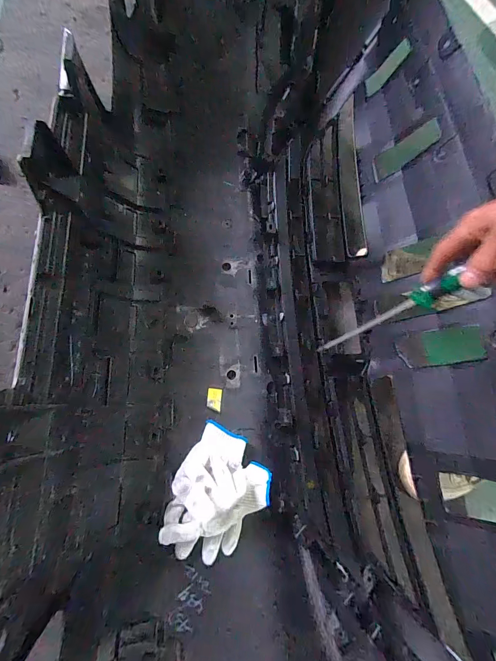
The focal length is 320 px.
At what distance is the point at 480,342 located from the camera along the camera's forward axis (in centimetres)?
51.3

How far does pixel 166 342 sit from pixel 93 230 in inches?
9.88

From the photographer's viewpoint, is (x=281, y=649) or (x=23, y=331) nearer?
(x=23, y=331)

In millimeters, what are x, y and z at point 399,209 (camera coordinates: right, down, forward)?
(299, -246, 625)

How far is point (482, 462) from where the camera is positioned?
500 millimetres

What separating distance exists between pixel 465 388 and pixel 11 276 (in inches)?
32.64

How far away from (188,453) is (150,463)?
6.5 centimetres

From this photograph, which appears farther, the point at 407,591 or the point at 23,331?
the point at 407,591

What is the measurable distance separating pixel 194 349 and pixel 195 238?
24.0 cm

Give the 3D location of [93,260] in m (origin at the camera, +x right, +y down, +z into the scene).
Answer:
(-0.283, -0.132, 0.554)

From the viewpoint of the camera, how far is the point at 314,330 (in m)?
0.65

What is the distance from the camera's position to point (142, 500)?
528mm

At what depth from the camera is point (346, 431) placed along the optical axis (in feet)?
2.03

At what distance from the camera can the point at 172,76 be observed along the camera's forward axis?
2.187ft

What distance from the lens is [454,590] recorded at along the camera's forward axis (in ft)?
1.68

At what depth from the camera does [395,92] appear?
61.4 cm

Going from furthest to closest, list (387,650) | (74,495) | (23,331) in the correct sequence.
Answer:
(387,650) → (74,495) → (23,331)

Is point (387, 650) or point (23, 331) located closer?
point (23, 331)

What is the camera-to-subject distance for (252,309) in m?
0.65

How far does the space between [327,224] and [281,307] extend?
223mm

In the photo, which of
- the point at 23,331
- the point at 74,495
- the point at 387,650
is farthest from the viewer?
the point at 387,650

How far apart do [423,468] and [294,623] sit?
0.30m

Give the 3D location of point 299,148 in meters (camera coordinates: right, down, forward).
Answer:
(0.119, -0.427, 0.698)
